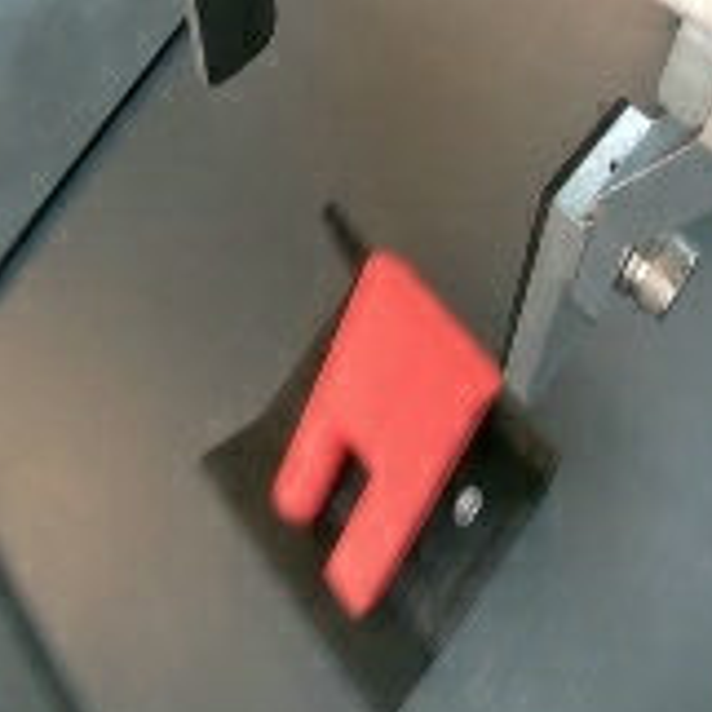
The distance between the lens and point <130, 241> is 38.9 centimetres.
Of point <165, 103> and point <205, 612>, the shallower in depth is point <205, 612>.
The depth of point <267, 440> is 33.9 centimetres.
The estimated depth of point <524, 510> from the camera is 31.3 centimetres.
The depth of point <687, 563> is 30.2 centimetres.
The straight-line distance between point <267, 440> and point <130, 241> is 12.8 centimetres.
